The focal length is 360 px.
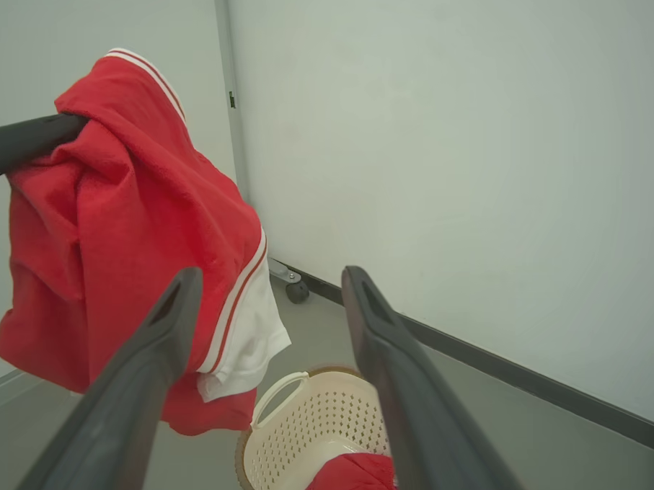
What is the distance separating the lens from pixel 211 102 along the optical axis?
0.813 metres

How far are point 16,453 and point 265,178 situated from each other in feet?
2.525

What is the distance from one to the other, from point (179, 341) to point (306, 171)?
78.5cm

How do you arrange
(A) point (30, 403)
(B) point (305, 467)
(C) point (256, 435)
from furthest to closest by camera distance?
(A) point (30, 403), (B) point (305, 467), (C) point (256, 435)

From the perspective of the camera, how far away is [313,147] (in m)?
0.803

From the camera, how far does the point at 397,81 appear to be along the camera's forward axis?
0.634m

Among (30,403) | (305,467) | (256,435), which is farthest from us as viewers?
(30,403)

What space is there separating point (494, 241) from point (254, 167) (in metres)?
0.615

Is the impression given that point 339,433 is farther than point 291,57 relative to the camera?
No

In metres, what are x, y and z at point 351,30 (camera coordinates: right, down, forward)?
(0.042, -0.379, 0.652)

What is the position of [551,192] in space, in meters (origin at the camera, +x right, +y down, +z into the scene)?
(0.322, -0.074, 0.547)

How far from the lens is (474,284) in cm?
67.5

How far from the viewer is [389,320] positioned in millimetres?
87

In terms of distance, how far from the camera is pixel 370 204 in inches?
29.90

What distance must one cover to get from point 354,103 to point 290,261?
1.523 ft

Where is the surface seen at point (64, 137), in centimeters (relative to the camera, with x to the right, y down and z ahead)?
(-13.2, -5.5, 16.7)

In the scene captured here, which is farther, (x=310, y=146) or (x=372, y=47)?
(x=310, y=146)

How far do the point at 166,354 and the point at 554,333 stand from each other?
0.687 meters

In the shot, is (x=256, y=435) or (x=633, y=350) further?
(x=633, y=350)

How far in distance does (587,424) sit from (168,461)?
2.380 ft

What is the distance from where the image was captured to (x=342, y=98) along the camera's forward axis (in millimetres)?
714

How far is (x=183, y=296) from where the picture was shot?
0.091 meters

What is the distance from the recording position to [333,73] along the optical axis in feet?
2.319
